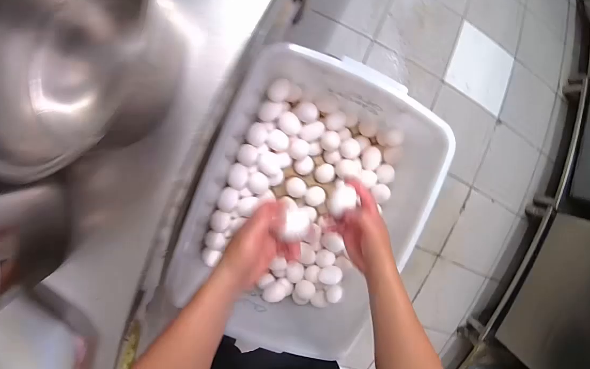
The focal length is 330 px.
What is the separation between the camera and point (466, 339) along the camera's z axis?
4.407 ft

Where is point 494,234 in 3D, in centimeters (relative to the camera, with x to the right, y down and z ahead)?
(89.6, 23.8, 127.4)

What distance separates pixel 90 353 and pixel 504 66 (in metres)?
1.617

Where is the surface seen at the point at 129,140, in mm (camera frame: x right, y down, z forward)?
(-145, -37, 259)

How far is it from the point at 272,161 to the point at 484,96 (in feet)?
3.304

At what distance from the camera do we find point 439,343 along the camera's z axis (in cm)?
135.9

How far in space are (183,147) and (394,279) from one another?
350 mm

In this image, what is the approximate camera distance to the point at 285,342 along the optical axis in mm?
571

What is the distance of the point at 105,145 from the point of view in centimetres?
25.8

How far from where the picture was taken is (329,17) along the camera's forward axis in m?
1.064

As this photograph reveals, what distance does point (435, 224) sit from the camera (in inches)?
48.95

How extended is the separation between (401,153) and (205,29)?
518 mm

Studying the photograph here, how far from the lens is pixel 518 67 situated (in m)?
1.170

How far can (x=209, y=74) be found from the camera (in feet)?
0.846

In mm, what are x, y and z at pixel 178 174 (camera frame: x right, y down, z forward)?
(-101, -8, 272)

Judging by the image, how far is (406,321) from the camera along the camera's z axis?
42.5cm

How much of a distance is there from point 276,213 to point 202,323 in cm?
18.0
